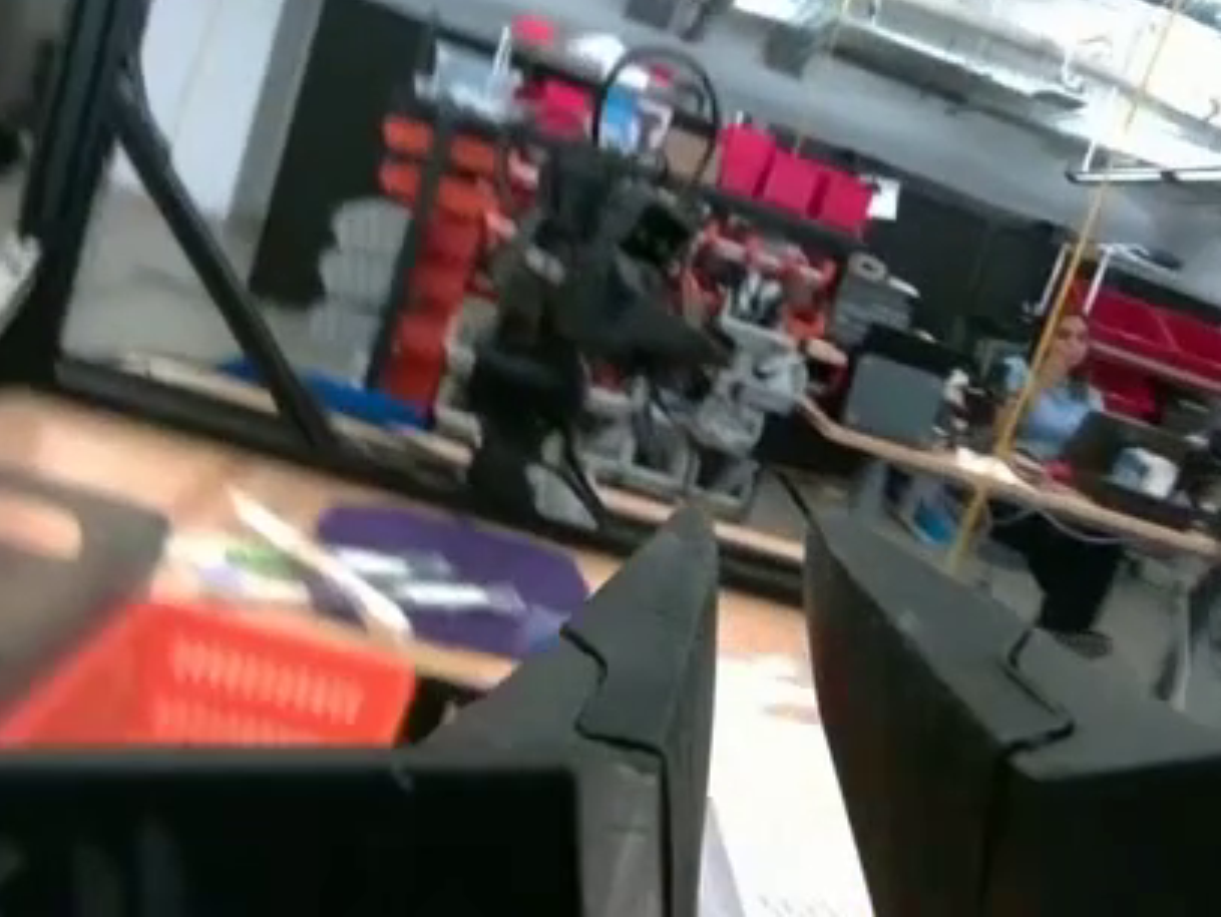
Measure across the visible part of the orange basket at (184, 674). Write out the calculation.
Actual size ≈ 13.0 cm
Edge pixels: (51, 675), (409, 672)
Size in pixels = √((409 - 51)² + (675 - 672)²) = 358 px
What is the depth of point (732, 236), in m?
2.371
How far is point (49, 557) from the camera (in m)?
0.405
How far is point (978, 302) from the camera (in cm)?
506.9
